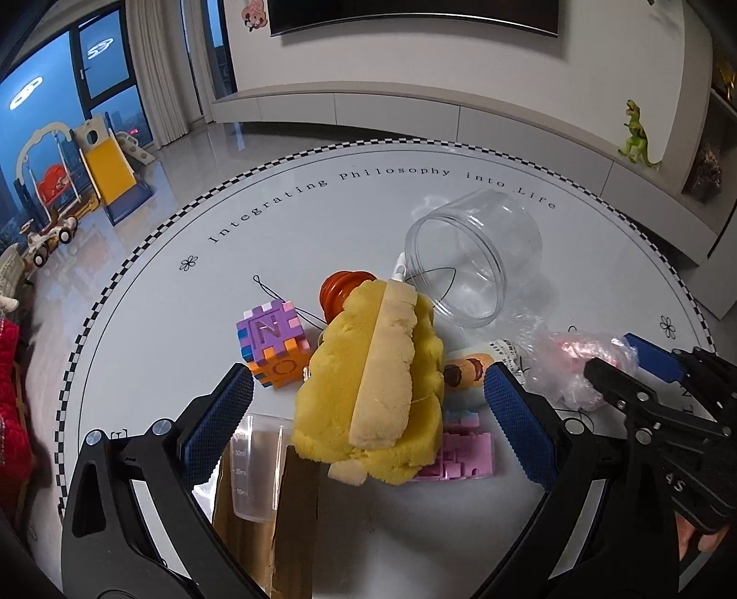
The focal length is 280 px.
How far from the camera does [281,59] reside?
55.16 inches

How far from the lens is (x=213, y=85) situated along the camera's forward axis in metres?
2.276

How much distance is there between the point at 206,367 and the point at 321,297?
0.354 ft

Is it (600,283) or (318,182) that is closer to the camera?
(600,283)

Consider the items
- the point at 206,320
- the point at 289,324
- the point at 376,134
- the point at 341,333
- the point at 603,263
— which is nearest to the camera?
the point at 341,333

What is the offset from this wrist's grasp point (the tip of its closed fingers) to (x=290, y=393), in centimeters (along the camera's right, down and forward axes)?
(-5.2, 3.0, 4.4)

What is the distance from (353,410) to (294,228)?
24.3 cm

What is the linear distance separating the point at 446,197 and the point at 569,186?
0.786 feet

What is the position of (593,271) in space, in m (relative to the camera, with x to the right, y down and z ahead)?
(0.239, -0.025, 0.235)

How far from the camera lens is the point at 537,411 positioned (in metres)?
0.072

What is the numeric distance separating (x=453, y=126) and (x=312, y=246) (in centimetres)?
106.1

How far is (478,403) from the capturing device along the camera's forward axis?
14.9 cm

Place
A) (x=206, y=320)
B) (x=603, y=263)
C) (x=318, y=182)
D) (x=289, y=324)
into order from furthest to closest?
(x=318, y=182) > (x=603, y=263) > (x=206, y=320) > (x=289, y=324)

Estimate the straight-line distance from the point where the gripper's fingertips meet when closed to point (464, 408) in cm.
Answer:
6.1

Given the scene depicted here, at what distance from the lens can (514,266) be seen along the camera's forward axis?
144 millimetres

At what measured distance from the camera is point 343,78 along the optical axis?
135.5 cm

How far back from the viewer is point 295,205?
1.044ft

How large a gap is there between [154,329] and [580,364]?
1.118 feet

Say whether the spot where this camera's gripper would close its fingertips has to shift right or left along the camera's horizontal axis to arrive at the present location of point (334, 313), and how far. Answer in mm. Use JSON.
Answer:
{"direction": "left", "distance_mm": 22}

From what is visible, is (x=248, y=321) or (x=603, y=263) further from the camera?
(x=603, y=263)

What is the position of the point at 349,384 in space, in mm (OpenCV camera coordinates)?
(-7, 29, 88)

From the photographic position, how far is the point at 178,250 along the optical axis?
279mm

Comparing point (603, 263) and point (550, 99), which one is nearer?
point (603, 263)

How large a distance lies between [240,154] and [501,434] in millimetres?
2059

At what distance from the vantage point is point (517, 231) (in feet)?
0.491

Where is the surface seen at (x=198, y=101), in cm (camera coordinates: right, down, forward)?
(-211.3, -237.4, 240.9)

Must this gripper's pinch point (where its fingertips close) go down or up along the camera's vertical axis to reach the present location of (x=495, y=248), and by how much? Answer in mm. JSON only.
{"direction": "up", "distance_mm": 60}
